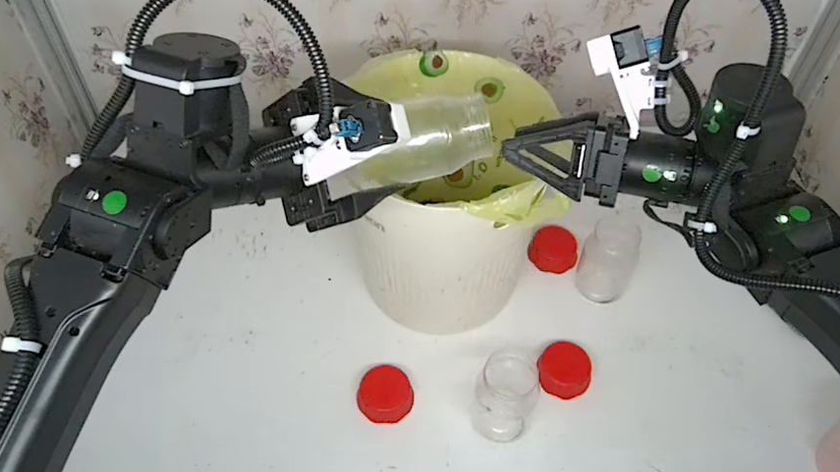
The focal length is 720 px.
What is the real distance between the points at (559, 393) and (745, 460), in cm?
23.7
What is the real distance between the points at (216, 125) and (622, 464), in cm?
65.2
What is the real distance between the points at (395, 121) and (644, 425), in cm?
61.0
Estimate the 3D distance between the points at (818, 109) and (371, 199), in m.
0.949
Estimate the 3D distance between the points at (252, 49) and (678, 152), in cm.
76.9
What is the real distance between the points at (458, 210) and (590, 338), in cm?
35.9
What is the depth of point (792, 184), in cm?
57.7
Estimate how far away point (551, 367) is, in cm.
93.0
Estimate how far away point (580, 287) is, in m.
1.030
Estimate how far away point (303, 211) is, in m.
0.575
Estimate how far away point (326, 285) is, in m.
1.035
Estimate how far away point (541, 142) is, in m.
0.610
